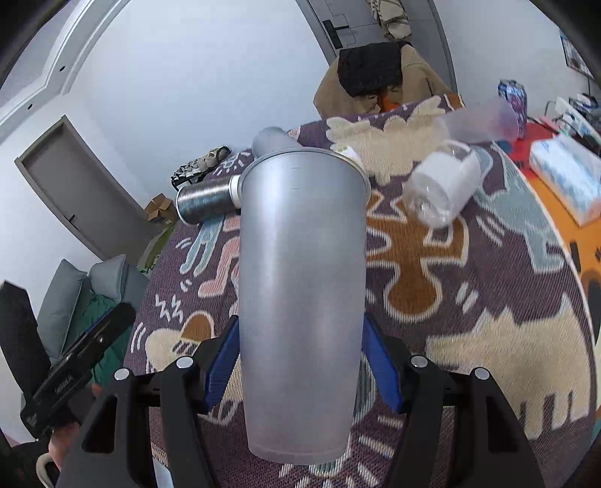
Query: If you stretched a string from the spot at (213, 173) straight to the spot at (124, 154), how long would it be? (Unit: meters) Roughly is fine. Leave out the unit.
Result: 2.29
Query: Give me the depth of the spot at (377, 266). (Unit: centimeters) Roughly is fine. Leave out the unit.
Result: 23
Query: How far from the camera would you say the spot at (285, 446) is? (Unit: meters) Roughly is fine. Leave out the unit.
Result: 0.08
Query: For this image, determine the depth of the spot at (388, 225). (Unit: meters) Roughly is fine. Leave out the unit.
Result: 0.26
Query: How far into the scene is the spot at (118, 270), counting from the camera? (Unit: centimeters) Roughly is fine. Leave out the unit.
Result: 121
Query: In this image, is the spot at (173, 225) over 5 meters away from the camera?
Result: no
